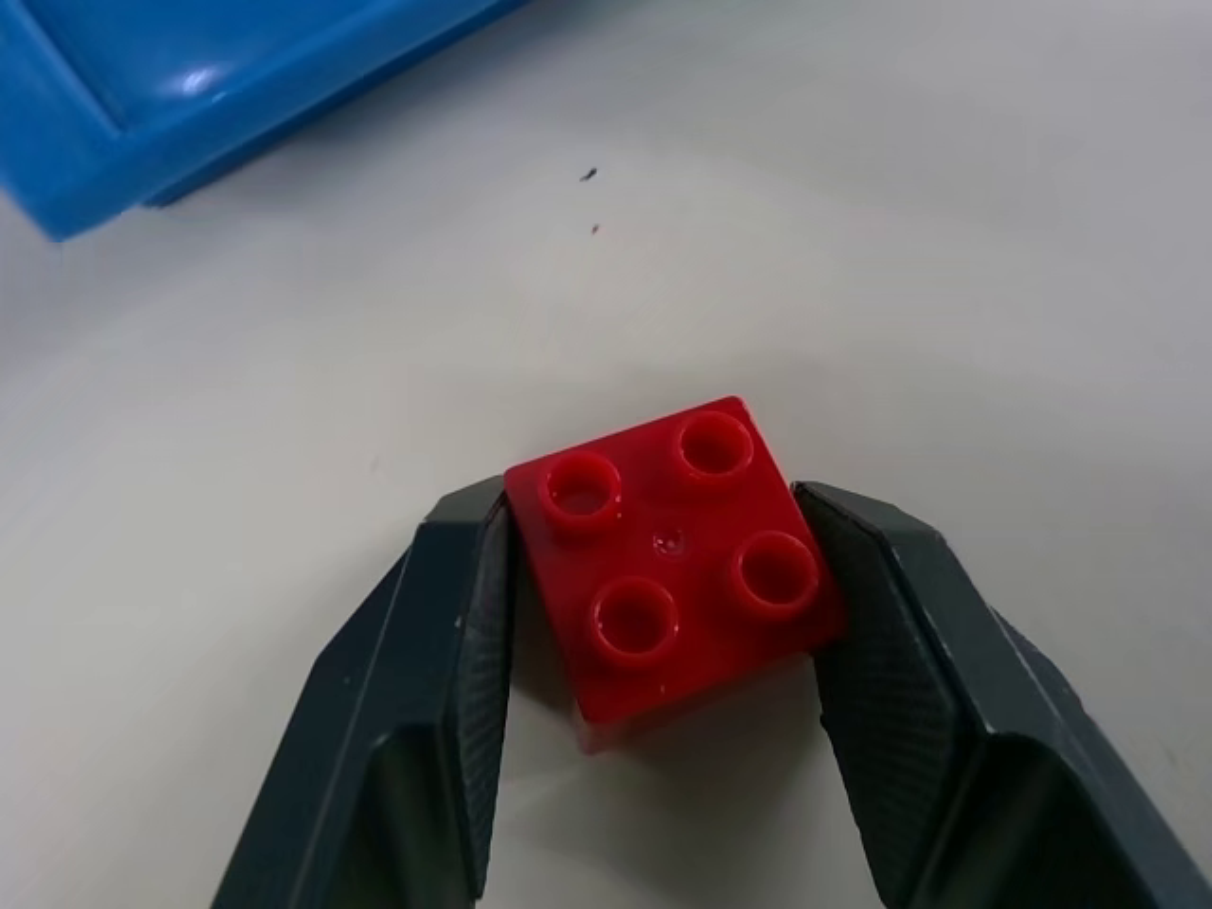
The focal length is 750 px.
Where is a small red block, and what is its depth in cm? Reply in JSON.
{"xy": [671, 563], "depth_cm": 8.6}
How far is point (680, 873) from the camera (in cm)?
8.5
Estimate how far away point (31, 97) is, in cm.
9.3
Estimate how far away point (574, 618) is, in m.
0.084
